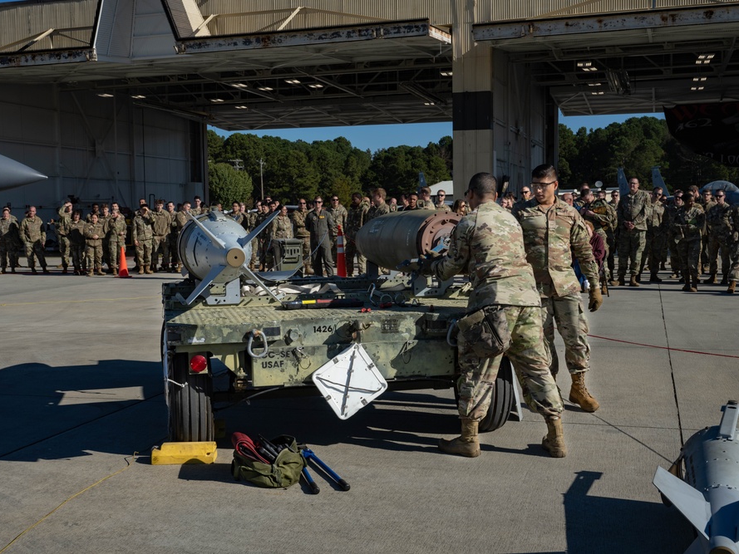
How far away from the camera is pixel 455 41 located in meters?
21.1

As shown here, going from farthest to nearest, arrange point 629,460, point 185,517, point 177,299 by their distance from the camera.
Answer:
point 177,299
point 629,460
point 185,517

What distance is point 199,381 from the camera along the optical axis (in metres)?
5.24

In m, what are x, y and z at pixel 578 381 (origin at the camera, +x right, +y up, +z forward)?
(1.65, -0.83, 6.59)

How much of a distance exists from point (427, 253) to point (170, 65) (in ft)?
63.9

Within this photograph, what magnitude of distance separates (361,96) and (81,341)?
23847 millimetres

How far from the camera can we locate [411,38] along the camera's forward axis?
20.0 m

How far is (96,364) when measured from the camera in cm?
861

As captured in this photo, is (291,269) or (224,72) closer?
(291,269)

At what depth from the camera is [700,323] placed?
1100 cm

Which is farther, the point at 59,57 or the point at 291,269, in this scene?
the point at 59,57

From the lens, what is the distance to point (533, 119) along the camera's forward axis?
28.8 m

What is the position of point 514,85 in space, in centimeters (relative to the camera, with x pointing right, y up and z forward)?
(425, 564, 2444)

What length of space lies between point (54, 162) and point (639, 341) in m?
26.2

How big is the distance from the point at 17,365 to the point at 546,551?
6.39 m

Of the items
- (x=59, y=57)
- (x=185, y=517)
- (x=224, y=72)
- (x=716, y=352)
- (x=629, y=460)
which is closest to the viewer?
(x=185, y=517)

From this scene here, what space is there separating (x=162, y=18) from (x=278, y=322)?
19.0m

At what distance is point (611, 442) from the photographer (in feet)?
18.6

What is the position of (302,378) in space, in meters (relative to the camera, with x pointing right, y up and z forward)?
(-0.41, -0.63, 5.18)

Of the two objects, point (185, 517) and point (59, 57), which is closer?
point (185, 517)

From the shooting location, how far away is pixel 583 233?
6581 millimetres

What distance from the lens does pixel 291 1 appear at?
2220 cm

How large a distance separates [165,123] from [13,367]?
29462mm
